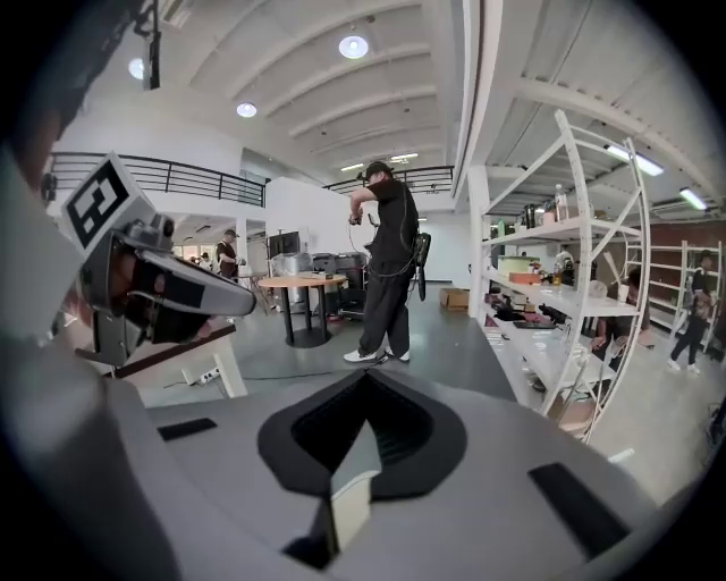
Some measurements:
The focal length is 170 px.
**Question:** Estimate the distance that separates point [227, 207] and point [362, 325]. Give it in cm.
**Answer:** Approximately 497.8 centimeters.

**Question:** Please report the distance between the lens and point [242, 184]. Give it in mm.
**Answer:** Approximately 4337 millimeters.

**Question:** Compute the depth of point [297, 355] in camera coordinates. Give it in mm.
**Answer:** Approximately 1569 millimeters.

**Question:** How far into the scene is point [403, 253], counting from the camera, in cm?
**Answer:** Approximately 117.9 centimeters.

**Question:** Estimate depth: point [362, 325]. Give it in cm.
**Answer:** Approximately 230.6 centimeters.

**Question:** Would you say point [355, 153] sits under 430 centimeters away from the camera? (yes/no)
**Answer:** No.

